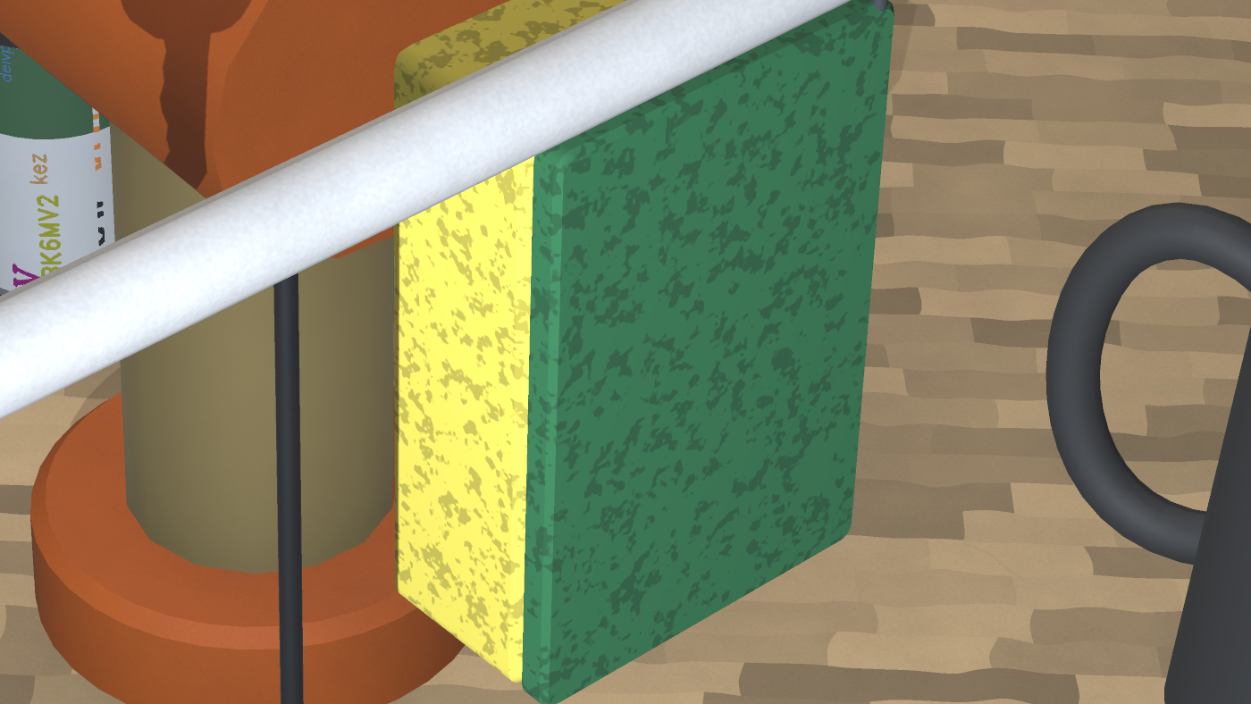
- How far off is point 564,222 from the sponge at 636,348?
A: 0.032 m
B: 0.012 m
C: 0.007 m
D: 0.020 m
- A
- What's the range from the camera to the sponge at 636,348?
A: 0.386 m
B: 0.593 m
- B
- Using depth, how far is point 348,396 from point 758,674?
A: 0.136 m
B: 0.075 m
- A
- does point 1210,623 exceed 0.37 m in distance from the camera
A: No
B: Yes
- B
